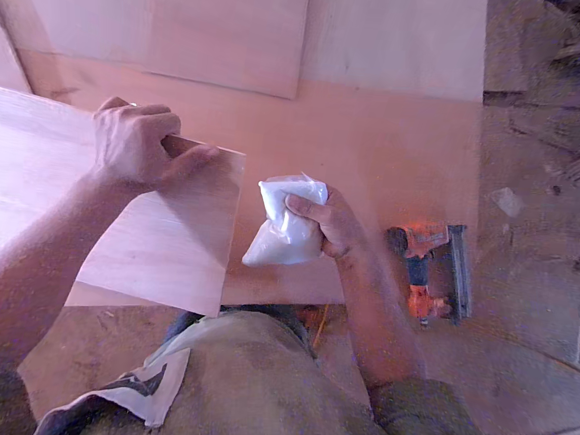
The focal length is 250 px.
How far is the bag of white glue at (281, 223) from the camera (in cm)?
36.8
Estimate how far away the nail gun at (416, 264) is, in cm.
53.1
